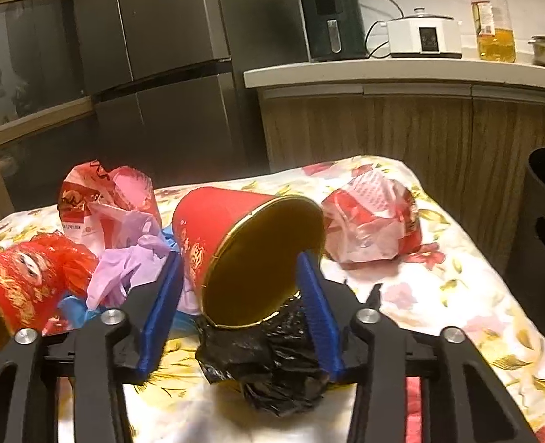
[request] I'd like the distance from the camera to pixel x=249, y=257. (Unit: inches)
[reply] 5.9
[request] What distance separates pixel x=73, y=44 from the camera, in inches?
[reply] 37.9
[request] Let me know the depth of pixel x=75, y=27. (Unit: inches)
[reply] 36.7
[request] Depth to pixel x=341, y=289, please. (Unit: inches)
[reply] 3.8
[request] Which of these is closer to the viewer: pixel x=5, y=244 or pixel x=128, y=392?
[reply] pixel x=128, y=392
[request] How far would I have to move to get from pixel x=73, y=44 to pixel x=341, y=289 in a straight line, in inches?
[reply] 58.6
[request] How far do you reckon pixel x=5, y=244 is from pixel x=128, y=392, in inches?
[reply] 14.4
